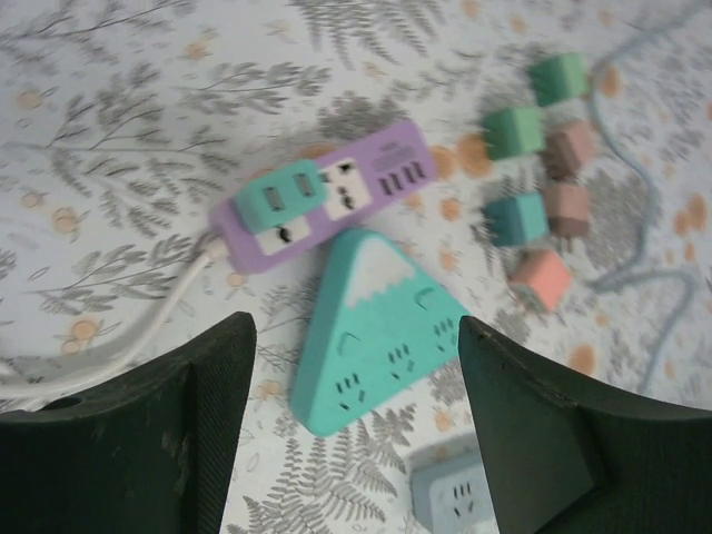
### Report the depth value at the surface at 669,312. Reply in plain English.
Looks like 509 mm.

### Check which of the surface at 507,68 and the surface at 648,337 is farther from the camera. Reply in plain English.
The farther one is the surface at 648,337.

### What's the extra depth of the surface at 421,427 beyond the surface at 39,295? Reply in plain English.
111 mm farther.

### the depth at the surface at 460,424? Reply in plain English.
Somewhere near 365 mm.

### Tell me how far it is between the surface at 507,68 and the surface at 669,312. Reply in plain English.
348 mm or so.

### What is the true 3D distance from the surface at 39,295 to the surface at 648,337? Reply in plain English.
Approximately 571 mm.

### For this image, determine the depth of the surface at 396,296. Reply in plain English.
Around 291 mm.

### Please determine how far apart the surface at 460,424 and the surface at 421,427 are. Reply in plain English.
About 40 mm, straight-line.

